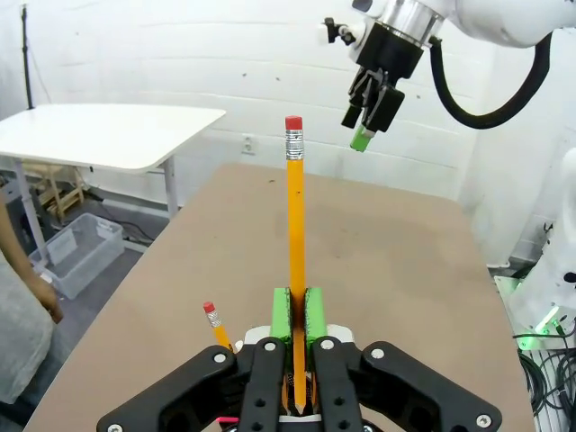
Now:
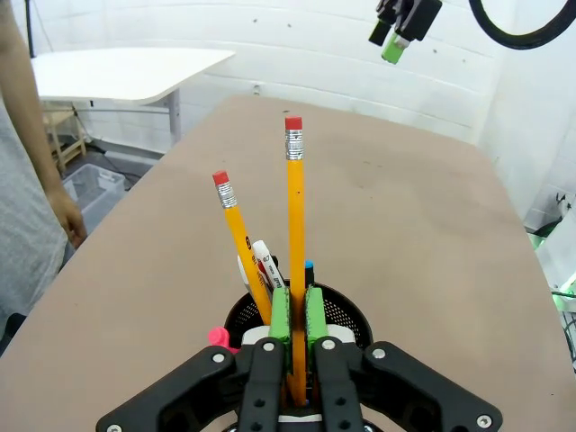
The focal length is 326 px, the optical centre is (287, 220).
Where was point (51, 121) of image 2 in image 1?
[50, 169]
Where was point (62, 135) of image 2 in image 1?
[60, 182]
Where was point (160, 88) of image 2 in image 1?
[156, 155]
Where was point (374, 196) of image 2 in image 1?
[350, 266]
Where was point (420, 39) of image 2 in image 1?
[384, 130]
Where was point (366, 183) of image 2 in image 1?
[343, 253]
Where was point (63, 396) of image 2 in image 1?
out of view
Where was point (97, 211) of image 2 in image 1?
[97, 260]
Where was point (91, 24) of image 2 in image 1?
[87, 74]
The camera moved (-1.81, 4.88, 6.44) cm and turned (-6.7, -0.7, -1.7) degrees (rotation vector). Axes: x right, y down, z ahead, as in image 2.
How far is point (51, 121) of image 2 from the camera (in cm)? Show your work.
Same point in image 1: (50, 169)
Lens distortion: too large to triangulate
Estimated depth ≈ 168.7 cm
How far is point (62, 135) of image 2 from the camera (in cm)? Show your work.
Same point in image 1: (60, 182)
Lens distortion: too large to triangulate
Estimated depth ≈ 197.0 cm
